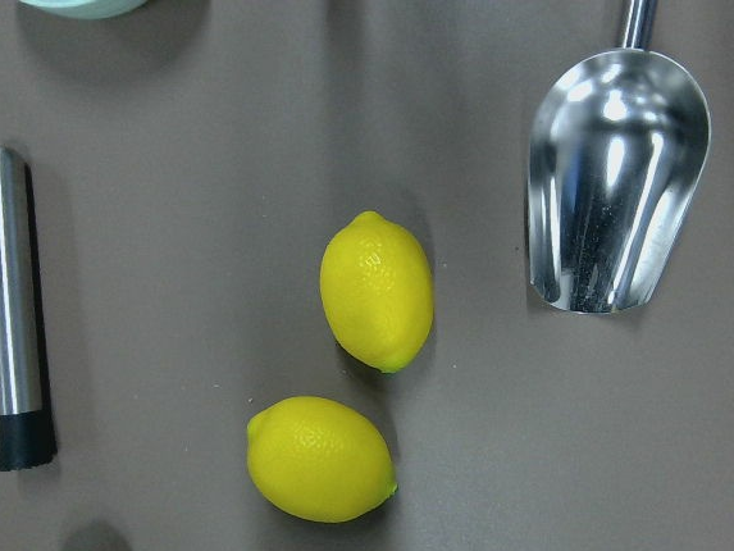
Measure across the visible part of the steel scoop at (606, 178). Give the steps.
Real span ~ 14.9 cm
Edges: (563, 307), (649, 51)
Span in the image = sqrt((649 - 563)**2 + (307 - 51)**2) = 270 px
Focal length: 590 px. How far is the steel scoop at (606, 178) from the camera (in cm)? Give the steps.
Distance from the camera = focal length * real span / span in the image = 590 * 14.9 / 270 = 32.6 cm
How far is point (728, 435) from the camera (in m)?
0.362
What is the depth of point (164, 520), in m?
0.392
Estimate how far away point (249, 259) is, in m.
0.385
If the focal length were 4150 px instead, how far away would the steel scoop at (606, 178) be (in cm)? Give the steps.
Distance from the camera = focal length * real span / span in the image = 4150 * 14.9 / 270 = 229.0 cm
